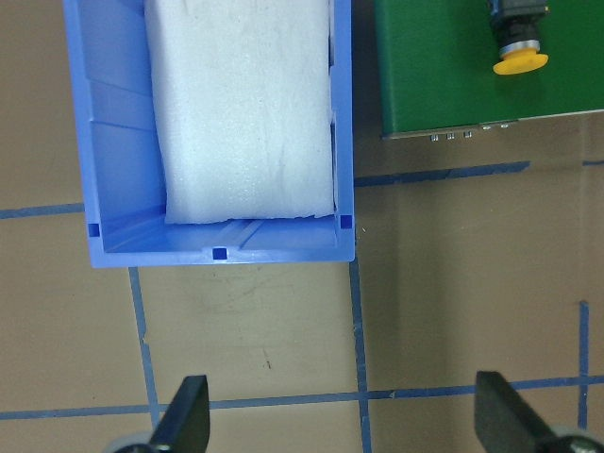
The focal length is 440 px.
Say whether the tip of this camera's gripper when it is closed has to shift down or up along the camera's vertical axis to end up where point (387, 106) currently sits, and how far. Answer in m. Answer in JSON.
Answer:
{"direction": "up", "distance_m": 0.161}

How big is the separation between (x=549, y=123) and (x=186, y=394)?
43.9 centimetres

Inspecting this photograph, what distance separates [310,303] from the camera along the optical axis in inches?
18.70

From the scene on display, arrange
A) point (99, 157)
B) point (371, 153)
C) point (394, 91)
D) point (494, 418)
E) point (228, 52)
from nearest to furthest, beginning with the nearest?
point (494, 418)
point (99, 157)
point (394, 91)
point (228, 52)
point (371, 153)

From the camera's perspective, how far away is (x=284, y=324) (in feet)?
1.575

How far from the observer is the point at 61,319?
49.1cm

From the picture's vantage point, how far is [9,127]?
45.9 centimetres

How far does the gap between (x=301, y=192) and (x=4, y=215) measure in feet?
1.078

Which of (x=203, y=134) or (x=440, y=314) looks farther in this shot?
(x=440, y=314)

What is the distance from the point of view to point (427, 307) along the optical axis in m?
0.470

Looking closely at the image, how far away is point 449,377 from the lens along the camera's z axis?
481mm

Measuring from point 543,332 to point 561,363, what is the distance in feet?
0.137

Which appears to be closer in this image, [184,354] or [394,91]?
[394,91]

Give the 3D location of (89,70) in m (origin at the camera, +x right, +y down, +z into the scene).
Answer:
(-0.156, -0.115, 0.317)

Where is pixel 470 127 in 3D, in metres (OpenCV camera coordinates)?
(0.140, -0.085, 0.370)

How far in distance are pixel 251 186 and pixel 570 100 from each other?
28.6 cm

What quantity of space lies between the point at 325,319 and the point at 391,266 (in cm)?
9.2

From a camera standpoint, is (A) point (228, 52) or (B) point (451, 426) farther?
(B) point (451, 426)

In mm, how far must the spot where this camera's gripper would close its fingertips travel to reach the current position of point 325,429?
379

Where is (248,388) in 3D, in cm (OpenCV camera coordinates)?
(-6.3, 18.1, 49.4)

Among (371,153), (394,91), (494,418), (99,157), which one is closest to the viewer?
(494,418)

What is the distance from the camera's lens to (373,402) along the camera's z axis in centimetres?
49.0

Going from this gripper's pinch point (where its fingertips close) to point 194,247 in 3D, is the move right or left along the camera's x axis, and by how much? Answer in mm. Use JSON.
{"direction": "left", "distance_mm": 98}

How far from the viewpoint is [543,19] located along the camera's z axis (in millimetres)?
354

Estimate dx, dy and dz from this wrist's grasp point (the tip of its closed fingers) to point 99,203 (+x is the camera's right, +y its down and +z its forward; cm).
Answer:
(-16.5, -7.6, 16.6)

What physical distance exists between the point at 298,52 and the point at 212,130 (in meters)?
0.108

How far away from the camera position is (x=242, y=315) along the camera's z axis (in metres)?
0.481
